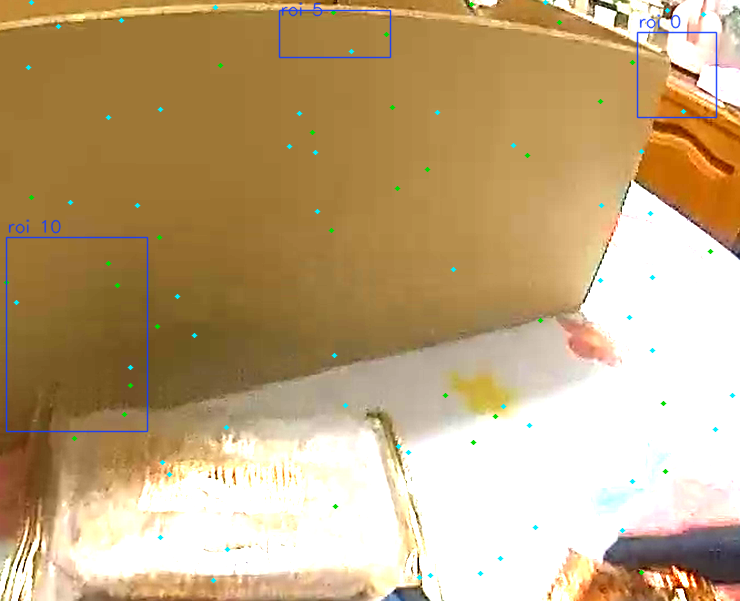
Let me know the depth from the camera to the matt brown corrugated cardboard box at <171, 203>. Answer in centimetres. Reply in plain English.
Looks like 16.1 centimeters.

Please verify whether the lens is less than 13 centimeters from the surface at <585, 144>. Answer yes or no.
no

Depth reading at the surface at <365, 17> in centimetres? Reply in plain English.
Close to 15.9 centimeters.

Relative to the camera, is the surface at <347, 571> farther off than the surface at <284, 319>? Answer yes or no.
no

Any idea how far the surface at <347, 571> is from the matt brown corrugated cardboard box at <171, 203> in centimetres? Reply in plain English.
~9.9 centimeters

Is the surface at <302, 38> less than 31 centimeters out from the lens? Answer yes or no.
yes

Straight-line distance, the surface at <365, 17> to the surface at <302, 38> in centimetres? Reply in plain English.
They're about 1.8 centimeters apart.

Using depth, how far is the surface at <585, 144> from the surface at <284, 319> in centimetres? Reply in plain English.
They're about 12.7 centimeters apart.

